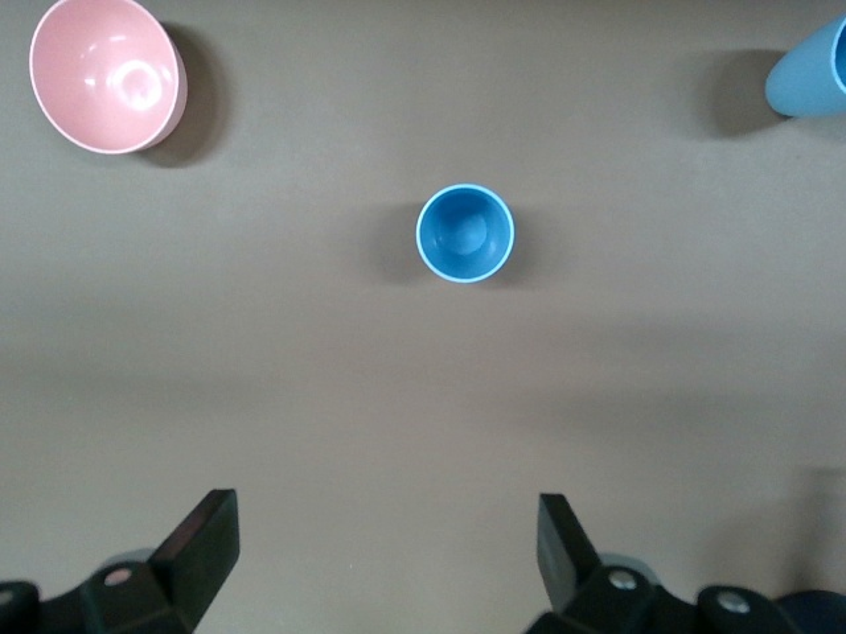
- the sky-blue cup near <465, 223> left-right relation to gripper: right
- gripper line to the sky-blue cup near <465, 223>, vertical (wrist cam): up by 114 mm
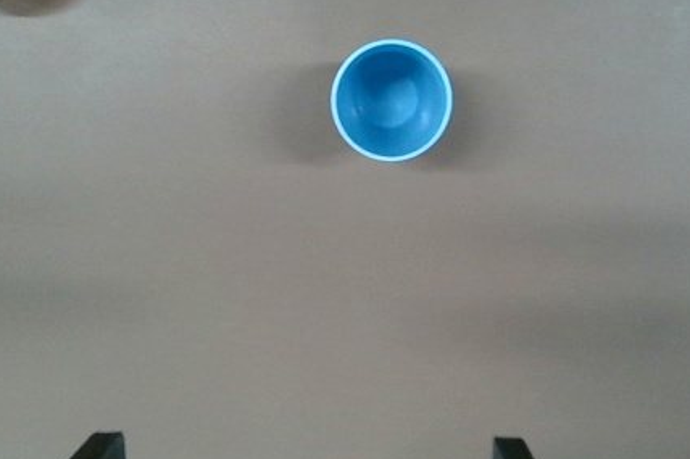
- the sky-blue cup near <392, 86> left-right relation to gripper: right
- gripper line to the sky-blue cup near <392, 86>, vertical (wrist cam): up by 131 mm
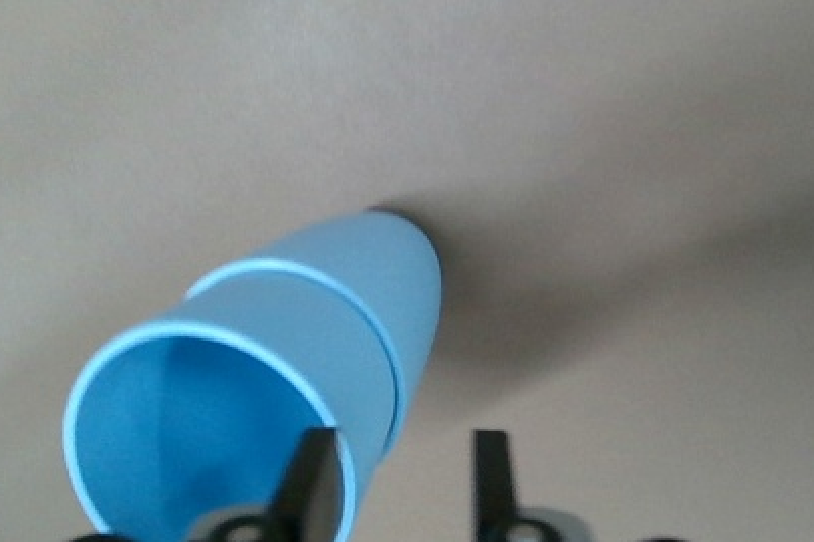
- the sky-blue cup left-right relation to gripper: left
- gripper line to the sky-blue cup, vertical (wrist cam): up by 22 mm
